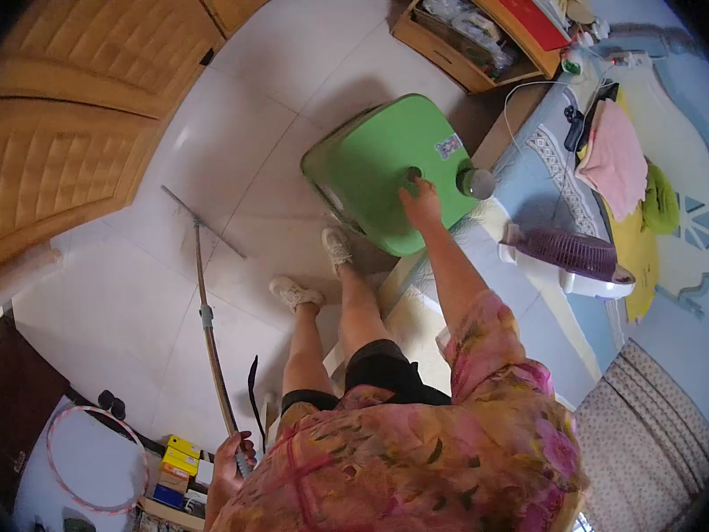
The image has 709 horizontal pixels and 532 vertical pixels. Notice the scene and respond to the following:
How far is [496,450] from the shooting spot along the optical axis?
11.5cm

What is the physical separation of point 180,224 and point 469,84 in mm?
1262

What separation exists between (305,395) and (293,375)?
87 millimetres

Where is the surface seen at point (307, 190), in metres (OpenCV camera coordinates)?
(-0.176, -0.284, 0.979)

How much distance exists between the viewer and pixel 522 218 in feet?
2.081

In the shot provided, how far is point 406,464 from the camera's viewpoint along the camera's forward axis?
0.522ft

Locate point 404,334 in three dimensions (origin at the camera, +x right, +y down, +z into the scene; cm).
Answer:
(13.1, 17.9, 69.3)

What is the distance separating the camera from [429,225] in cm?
42.8

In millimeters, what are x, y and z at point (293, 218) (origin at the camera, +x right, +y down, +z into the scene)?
(-228, -181, 998)

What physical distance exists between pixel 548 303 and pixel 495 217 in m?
0.433

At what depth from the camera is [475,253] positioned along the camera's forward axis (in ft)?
2.176

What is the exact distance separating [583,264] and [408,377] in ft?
1.528

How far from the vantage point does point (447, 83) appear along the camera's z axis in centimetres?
90.3

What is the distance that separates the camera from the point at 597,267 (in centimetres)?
41.9

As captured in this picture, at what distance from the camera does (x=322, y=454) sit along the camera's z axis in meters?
0.199

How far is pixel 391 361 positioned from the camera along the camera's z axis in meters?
0.532

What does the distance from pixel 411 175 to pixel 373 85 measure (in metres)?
0.624
